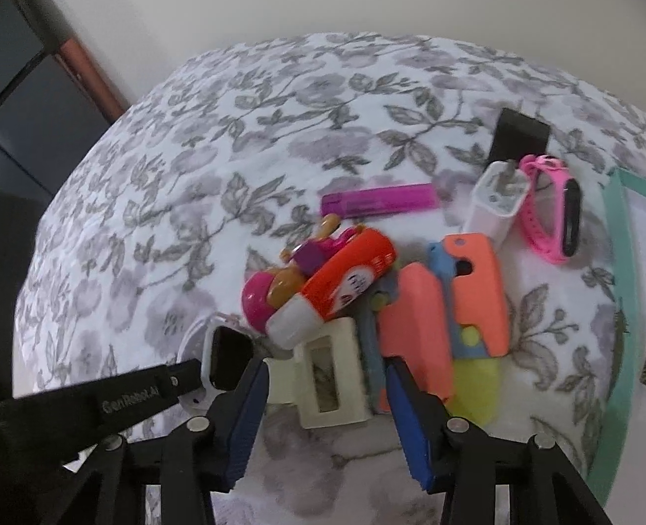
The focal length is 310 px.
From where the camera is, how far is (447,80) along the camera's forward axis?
0.895 ft

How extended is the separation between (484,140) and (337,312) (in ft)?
0.64

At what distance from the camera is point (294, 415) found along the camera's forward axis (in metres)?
0.16

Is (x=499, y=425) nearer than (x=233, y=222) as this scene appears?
Yes

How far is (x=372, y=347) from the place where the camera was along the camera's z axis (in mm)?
147

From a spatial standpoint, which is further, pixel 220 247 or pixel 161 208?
pixel 161 208

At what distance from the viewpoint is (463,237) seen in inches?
6.28

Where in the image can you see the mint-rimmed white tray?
[621, 294]

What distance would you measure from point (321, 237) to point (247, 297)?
5.4 centimetres

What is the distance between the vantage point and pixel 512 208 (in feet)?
0.46

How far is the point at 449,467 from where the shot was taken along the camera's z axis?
5.7 cm

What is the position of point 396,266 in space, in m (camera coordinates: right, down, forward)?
(0.041, 0.002, 0.168)

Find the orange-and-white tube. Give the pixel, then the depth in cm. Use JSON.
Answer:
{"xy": [338, 284], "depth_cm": 14.3}

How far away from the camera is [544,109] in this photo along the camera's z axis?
0.726 feet

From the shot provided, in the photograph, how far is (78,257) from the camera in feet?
0.99

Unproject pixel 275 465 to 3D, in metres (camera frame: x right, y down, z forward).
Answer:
(-0.028, 0.115, 0.144)

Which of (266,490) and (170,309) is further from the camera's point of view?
(170,309)

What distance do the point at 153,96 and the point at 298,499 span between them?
715 mm

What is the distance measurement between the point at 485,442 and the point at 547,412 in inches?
4.23

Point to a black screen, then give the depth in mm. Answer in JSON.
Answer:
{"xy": [225, 359], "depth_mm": 154}
